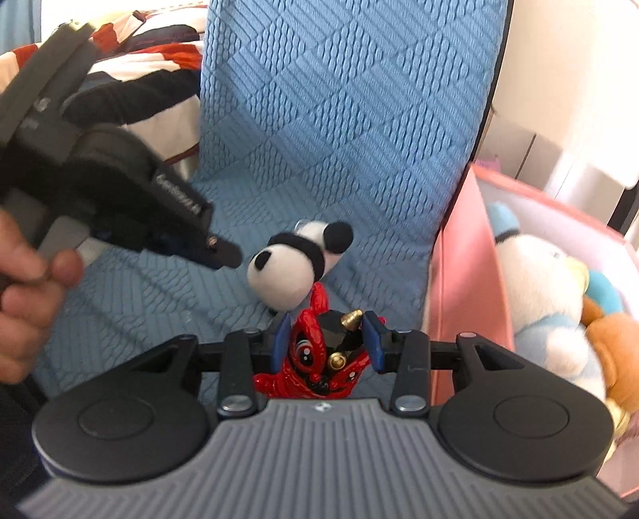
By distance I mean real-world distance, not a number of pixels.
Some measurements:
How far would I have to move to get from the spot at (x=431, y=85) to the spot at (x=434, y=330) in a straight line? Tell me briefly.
That's roughly 23.4 cm.
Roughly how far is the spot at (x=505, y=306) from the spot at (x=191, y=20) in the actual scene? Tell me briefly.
Approximately 83.1 cm.
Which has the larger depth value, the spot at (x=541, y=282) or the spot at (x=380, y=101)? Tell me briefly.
Farther: the spot at (x=380, y=101)
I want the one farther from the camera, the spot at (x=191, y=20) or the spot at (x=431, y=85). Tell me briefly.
the spot at (x=191, y=20)
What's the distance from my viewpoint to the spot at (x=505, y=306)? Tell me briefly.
13.6 cm.
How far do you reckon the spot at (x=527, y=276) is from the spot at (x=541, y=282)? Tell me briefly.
roughly 1.3 cm
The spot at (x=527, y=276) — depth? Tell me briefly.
I'd say 18.1 cm.
